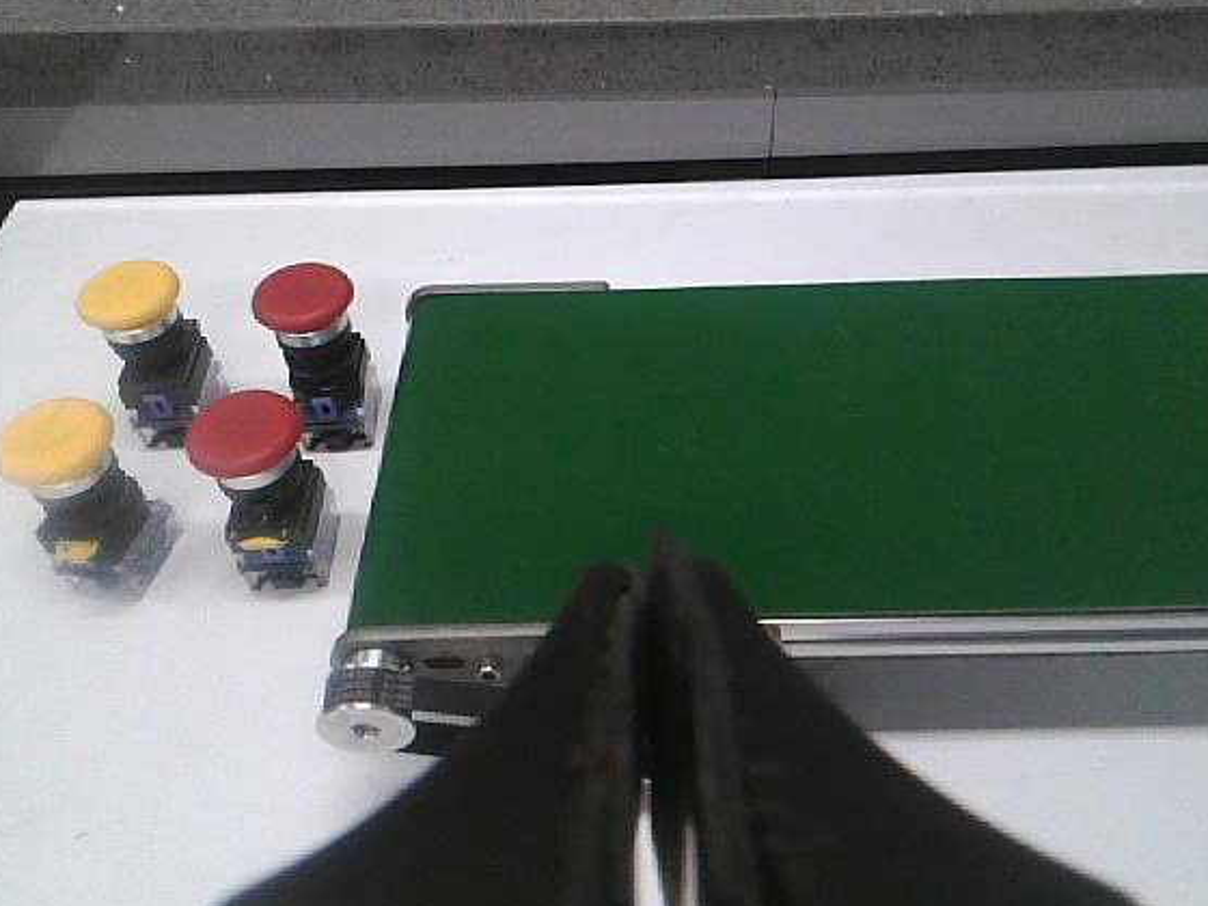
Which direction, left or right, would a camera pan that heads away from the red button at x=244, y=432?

right

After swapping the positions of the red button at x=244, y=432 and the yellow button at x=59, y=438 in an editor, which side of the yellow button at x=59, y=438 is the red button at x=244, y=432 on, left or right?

left

